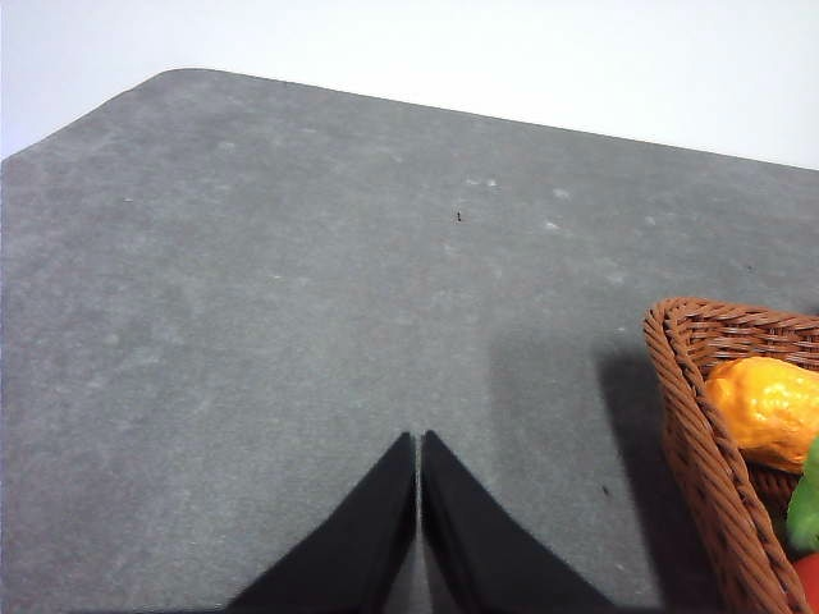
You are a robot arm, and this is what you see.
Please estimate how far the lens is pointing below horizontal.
35 deg
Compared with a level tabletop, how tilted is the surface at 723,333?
77 deg
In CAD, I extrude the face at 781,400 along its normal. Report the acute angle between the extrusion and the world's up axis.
35 deg
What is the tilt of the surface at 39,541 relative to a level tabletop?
0 deg
